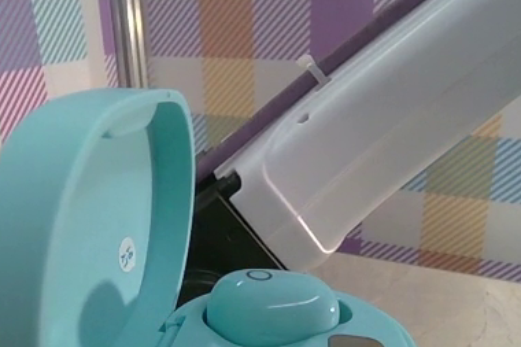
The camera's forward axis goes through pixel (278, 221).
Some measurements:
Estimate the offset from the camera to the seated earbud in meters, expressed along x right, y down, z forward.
(-0.003, 0.013, 0.082)

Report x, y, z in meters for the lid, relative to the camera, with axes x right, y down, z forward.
(-0.027, 0.003, 0.071)

